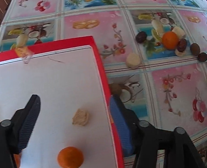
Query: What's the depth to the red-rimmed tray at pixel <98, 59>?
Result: 20.2 centimeters
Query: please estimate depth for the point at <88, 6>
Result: 26.6 centimeters
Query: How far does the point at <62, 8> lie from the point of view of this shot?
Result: 26.4 centimeters
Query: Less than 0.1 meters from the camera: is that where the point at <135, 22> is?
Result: No
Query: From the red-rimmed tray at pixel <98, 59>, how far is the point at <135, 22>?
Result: 12.8 centimeters
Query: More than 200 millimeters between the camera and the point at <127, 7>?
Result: Yes
